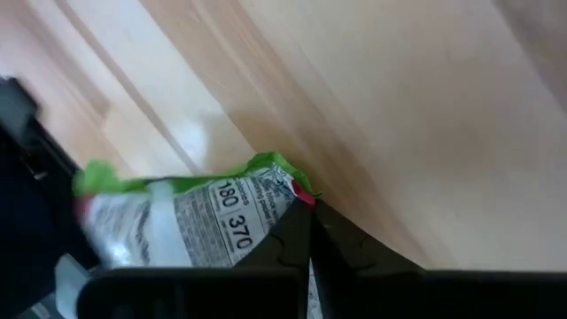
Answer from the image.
How much distance lies between the packet at (190, 222) and the point at (451, 260), point to point? Report lengths in mm. Answer in JSON.
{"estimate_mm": 95}
Please compute the straight-line distance between the point at (211, 127) and the point at (535, 85). Report lengths in mm. Answer in JSON.
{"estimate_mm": 110}
Which is the more distant of the packet at (190, 222) and the point at (211, 127)? Answer in JSON.
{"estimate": "point at (211, 127)"}
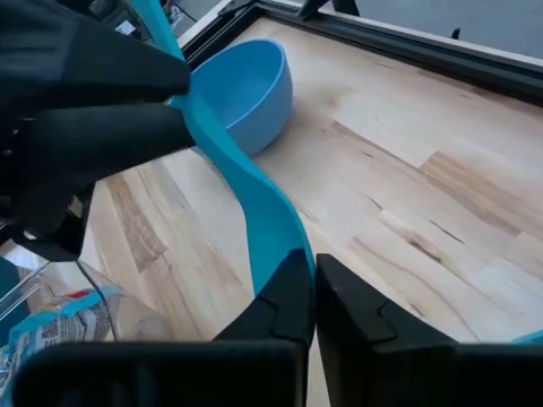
How much distance lies between the point at (109, 48) and the point at (353, 266), point to point? Report lengths in mm. Answer in JSON.
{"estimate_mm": 225}
Please compute the straight-line distance between the point at (489, 223) and the point at (344, 79). Report lengths in mm. Answer in JSON.
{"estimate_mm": 233}
Which is the more distant of the point at (252, 122) and the point at (454, 276)? Answer in JSON.
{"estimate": "point at (252, 122)"}
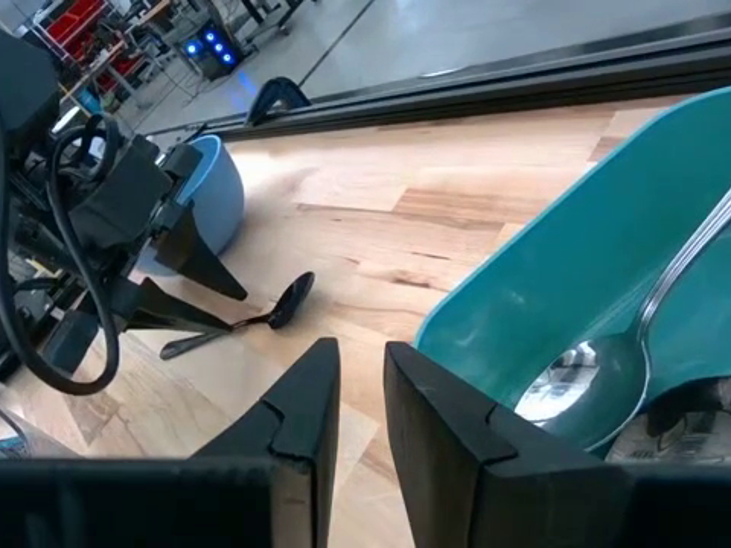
How much distance lies between the point at (111, 43) and the silver spoon at (590, 381), point to point? Report lengths in mm. Answer in JSON.
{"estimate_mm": 5861}
Please compute the straight-line distance between the point at (296, 343) and the point at (108, 306). Report lengths in mm. Answer in JSON.
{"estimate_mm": 115}
Which is the more distant of the point at (681, 264) and the point at (296, 343)? Answer in JSON.
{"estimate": "point at (296, 343)"}
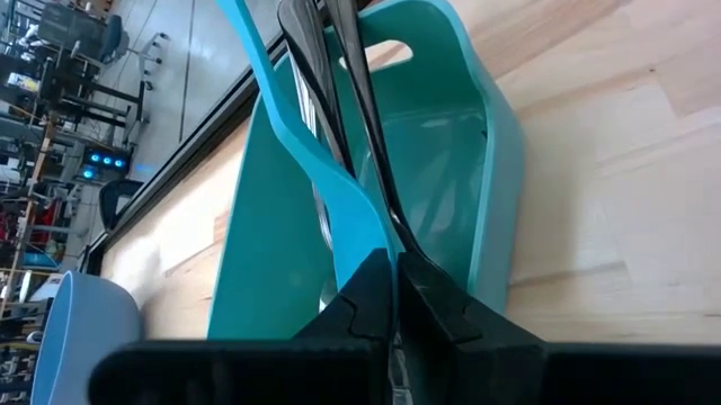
How much distance lies between the teal spatula at (305, 147) and the point at (140, 61), point to point? Report lengths in mm. Answer in JSON.
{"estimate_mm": 5589}
Please compute the straight-line distance between the point at (292, 361) and the point at (481, 353). Report lengths in mm. Answer in JSON.
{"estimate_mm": 28}
Which is the more distant of the point at (481, 353) and the teal spatula at (305, 147)? Answer in JSON.
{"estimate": "teal spatula at (305, 147)"}
